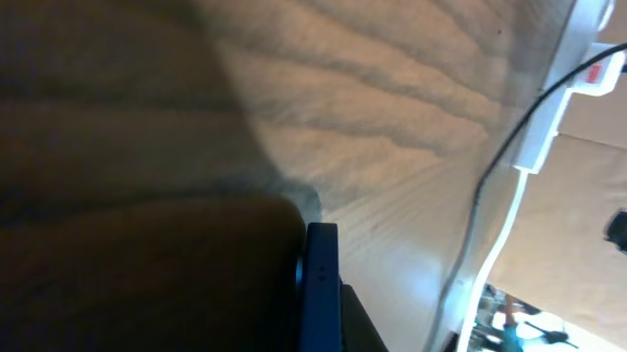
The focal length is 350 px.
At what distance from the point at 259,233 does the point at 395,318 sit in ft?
0.541

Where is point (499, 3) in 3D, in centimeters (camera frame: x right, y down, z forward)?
(8.4, -7.8, 15.8)

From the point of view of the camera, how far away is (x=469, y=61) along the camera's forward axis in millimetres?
153

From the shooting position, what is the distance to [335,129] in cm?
8.8

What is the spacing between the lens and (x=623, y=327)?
2.410ft

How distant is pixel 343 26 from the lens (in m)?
0.076

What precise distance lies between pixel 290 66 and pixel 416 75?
0.061 meters

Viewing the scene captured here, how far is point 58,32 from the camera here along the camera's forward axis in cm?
3.9

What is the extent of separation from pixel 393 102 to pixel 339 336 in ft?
0.230

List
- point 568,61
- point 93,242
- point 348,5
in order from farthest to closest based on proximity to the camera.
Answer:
point 568,61 → point 348,5 → point 93,242

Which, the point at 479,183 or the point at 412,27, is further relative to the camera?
the point at 479,183

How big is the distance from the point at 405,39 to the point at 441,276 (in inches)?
9.15

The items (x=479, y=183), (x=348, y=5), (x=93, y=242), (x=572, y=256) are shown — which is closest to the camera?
(x=93, y=242)

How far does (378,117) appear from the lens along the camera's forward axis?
0.339ft

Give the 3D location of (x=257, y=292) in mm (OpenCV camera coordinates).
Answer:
(-14, 29, 86)

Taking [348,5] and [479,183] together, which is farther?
[479,183]

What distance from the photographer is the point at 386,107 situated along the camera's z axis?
0.346 feet

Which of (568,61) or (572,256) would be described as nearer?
(568,61)

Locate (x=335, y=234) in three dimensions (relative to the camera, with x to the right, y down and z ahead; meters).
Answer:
(0.006, 0.015, 0.089)

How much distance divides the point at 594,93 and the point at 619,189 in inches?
17.67

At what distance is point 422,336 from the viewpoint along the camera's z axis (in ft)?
1.043

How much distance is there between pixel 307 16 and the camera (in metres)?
0.067

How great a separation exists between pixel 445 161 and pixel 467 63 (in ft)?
0.159
